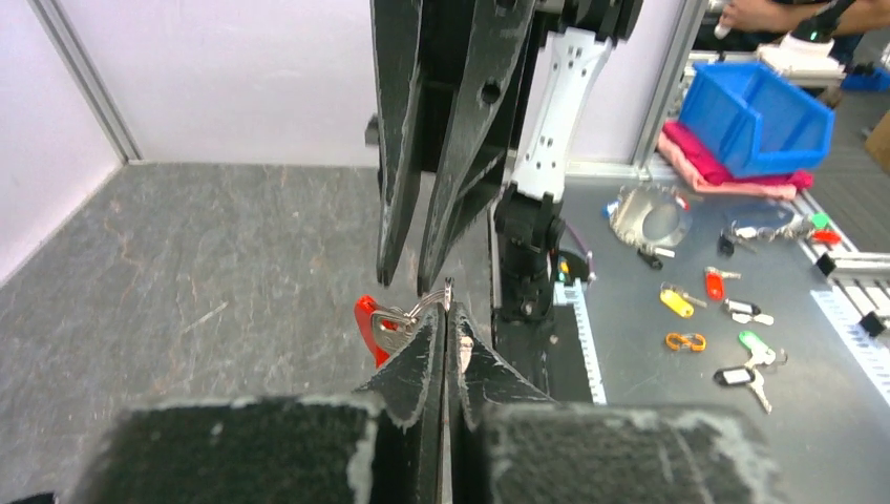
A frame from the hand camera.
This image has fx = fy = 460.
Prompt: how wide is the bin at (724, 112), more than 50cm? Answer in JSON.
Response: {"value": false}

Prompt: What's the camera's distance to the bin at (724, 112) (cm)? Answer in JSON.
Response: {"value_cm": 80.6}

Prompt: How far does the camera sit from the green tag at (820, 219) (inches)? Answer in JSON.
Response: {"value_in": 30.4}

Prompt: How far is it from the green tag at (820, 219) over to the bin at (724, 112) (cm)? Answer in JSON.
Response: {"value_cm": 24.5}

